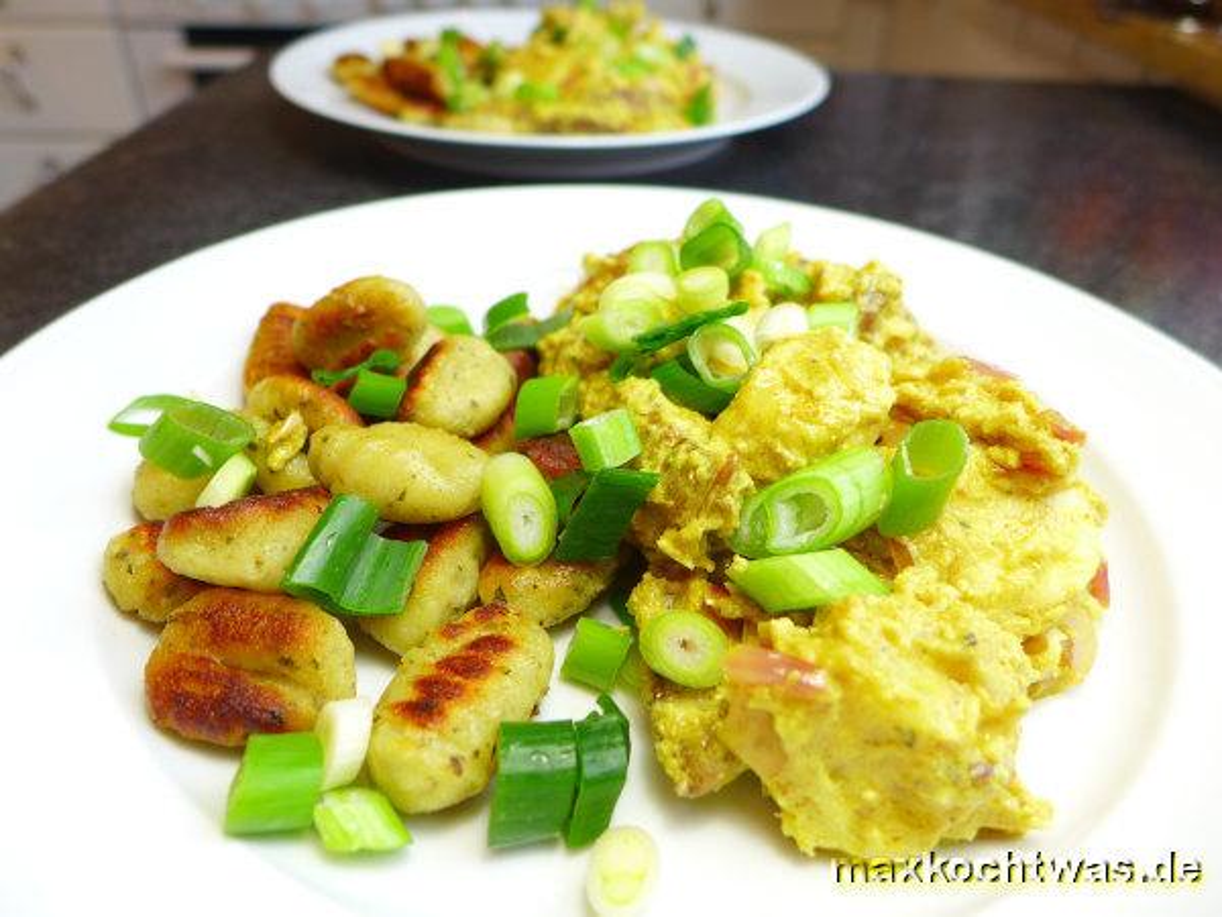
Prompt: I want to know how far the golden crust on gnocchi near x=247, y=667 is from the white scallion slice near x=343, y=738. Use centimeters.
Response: ~2.6 cm

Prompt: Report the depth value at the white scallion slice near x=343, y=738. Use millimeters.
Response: I'd estimate 238 mm.

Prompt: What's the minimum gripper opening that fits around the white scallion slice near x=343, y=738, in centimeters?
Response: About 1.0 cm, judging by the image.

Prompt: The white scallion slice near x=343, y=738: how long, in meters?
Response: I make the white scallion slice near x=343, y=738 about 0.016 m.

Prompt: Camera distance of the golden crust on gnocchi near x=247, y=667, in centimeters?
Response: Roughly 25.0 cm.

